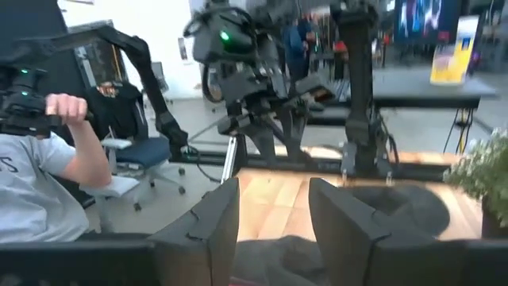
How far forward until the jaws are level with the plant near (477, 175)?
24.8 cm
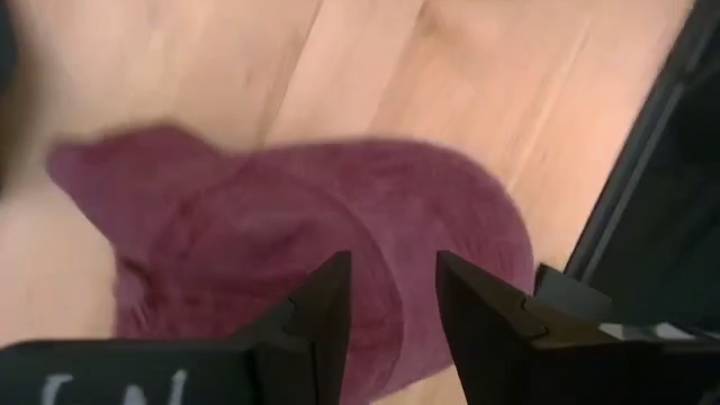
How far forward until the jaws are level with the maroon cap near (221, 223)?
7.3 cm
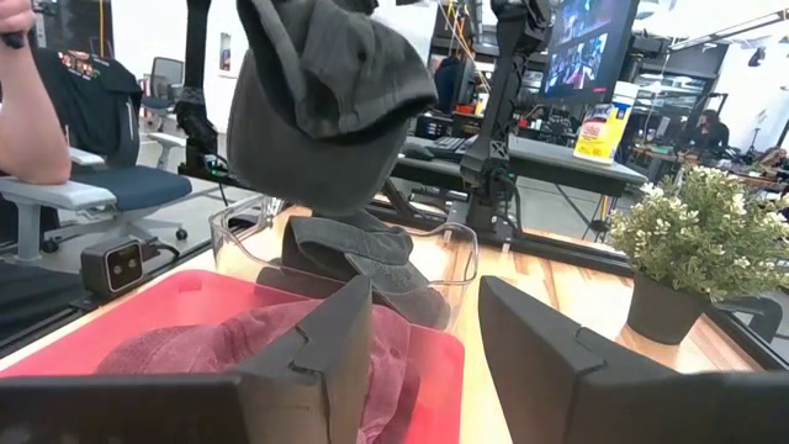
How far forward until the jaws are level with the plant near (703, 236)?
29.5 cm
